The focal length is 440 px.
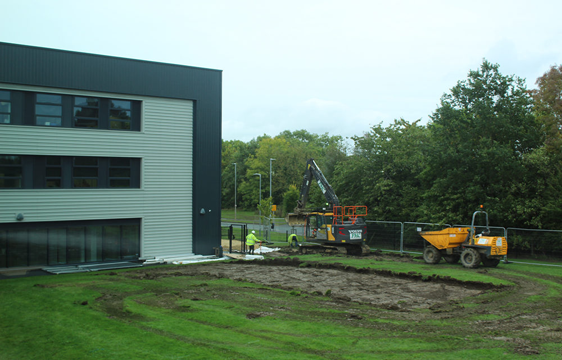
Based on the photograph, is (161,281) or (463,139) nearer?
(161,281)

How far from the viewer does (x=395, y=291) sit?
1560cm

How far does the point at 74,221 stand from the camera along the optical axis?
2138cm

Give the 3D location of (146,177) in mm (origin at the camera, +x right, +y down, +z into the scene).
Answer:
(-7081, -133, 23188)

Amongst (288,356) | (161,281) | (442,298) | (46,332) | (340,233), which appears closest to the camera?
(288,356)

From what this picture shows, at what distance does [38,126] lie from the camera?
814 inches

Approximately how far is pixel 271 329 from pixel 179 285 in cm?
697

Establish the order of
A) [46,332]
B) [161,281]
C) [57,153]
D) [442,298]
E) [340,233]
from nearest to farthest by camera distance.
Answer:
[46,332] → [442,298] → [161,281] → [57,153] → [340,233]

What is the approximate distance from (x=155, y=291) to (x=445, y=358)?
1036 centimetres

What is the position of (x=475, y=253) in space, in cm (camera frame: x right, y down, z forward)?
(901, 343, 2045)

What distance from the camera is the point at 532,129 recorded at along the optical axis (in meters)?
25.0

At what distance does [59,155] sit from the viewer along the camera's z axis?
69.4 ft

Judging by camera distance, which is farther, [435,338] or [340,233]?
[340,233]

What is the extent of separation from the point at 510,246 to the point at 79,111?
2306cm

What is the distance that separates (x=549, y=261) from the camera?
21766 millimetres

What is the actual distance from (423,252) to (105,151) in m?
17.5

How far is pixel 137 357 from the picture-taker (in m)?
8.80

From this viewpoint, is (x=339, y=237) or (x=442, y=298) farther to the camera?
(x=339, y=237)

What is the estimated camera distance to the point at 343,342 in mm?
9586

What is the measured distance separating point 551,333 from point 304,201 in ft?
62.1

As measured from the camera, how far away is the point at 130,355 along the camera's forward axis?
8.89 m

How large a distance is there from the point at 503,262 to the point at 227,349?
59.1ft

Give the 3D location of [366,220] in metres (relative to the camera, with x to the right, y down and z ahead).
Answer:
(5.82, 2.77, 29.92)
